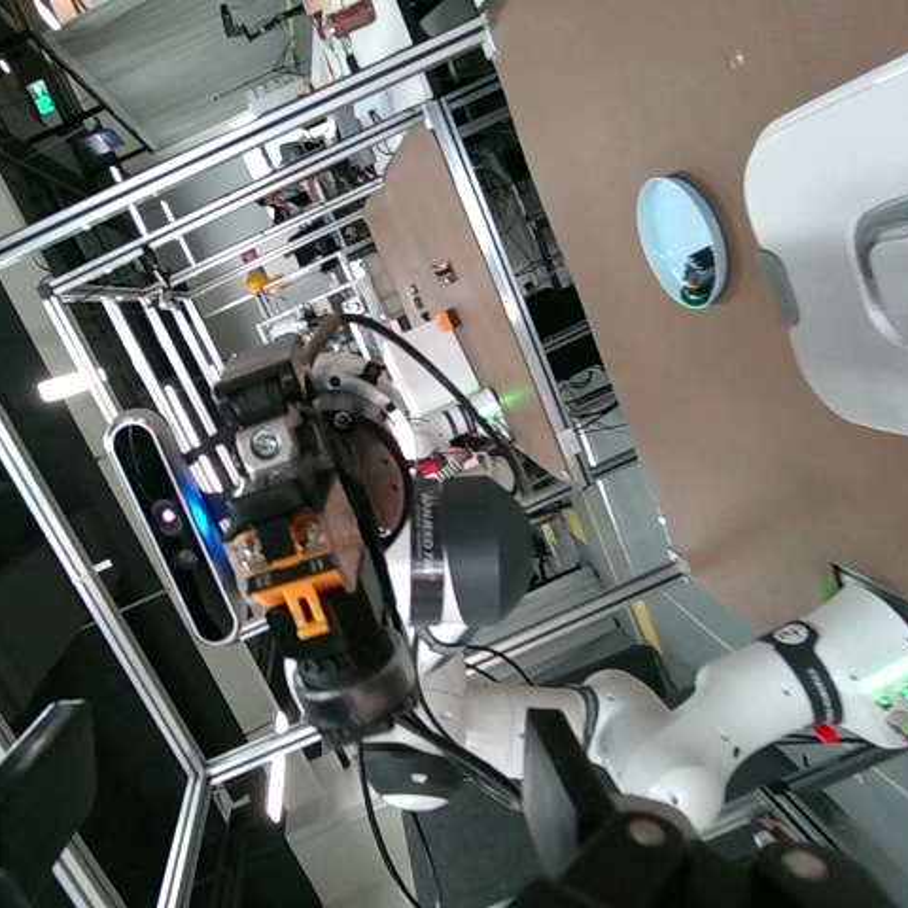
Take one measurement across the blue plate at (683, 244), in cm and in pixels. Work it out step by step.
True span ≈ 17.9 cm
Opposite edges: (655, 177), (709, 303)
Span in the image = √((709 − 655)² + (303 − 177)²) = 137 px
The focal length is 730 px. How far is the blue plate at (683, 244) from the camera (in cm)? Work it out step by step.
Depth = focal length × true span ÷ span in the image = 730 × 17.9 ÷ 137 = 95.4 cm
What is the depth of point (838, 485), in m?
0.88
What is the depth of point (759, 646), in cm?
92.0
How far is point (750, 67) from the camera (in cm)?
72.0
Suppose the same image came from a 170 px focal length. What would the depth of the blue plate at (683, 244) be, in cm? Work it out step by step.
Depth = focal length × true span ÷ span in the image = 170 × 17.9 ÷ 137 = 22.2 cm
